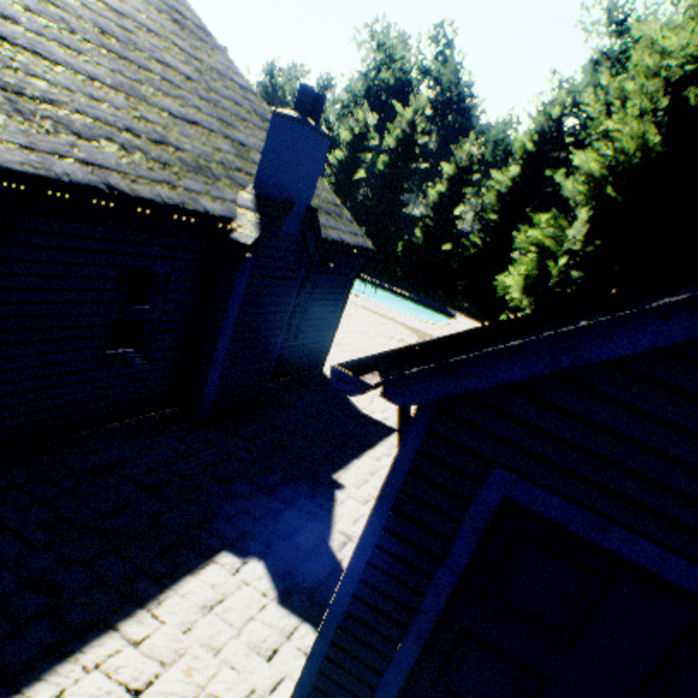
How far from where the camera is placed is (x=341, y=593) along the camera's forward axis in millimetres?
4163

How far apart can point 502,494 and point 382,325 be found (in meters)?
21.9

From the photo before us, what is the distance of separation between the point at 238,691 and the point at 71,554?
2.34 m

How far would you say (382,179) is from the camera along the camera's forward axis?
160 feet

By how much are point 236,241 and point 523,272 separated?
94.4 feet

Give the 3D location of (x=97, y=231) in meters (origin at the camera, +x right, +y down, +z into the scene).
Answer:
(-3.12, -1.42, 6.89)

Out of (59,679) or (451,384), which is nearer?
(451,384)

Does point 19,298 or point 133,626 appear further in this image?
point 19,298

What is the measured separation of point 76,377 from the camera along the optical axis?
7.41 m

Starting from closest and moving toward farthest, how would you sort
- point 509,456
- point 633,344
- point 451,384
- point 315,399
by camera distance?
point 633,344 → point 451,384 → point 509,456 → point 315,399

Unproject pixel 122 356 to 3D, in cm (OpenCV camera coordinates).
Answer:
(-360, 15, 860)

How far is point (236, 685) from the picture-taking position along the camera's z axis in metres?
4.66

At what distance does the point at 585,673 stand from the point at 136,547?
469 centimetres

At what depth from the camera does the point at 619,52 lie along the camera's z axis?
47.5 metres

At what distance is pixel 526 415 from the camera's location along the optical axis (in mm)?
3562

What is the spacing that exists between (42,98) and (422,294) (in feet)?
132

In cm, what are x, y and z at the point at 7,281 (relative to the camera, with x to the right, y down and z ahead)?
(-377, -72, 602)

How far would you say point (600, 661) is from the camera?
3529mm

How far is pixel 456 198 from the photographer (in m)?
46.3

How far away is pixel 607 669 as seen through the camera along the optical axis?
3.52 meters

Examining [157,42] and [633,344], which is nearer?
[633,344]

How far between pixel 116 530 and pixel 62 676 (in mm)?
2063

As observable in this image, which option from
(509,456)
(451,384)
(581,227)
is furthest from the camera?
(581,227)
